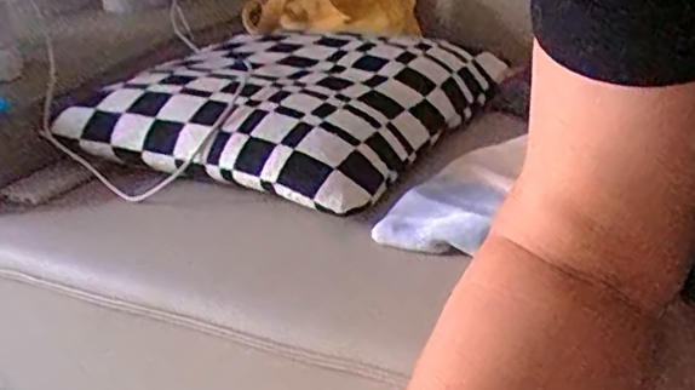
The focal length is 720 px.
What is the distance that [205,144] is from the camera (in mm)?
733

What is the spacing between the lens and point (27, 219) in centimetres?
77.3

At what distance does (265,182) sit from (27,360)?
34.3cm

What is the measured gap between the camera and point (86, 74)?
1.17 m

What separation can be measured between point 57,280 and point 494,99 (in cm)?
55.1

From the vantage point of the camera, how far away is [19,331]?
754 millimetres

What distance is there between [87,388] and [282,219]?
27.3 centimetres

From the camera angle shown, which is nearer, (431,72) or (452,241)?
(452,241)

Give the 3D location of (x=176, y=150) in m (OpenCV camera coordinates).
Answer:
(-0.177, -0.046, 0.743)

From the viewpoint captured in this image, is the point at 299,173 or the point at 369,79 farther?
the point at 369,79

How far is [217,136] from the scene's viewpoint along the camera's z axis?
2.400ft

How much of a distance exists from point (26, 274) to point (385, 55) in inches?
18.45

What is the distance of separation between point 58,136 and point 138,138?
157mm

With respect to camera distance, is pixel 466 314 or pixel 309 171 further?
pixel 309 171

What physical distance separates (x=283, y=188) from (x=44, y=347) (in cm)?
31.5

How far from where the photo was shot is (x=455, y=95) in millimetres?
868

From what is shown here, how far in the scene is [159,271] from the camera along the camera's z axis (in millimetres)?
677

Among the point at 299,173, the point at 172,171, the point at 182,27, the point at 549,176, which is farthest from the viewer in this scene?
the point at 182,27

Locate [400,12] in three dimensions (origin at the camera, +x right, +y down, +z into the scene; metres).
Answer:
(0.076, -0.263, 1.038)

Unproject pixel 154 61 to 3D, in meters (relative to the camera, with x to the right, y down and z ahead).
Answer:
(-0.239, -0.166, 0.890)

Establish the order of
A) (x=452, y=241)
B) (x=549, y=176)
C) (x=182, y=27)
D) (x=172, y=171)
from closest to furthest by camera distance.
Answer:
(x=549, y=176) → (x=452, y=241) → (x=172, y=171) → (x=182, y=27)

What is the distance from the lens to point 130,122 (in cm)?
78.8

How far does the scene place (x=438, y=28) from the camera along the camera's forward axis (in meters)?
1.06
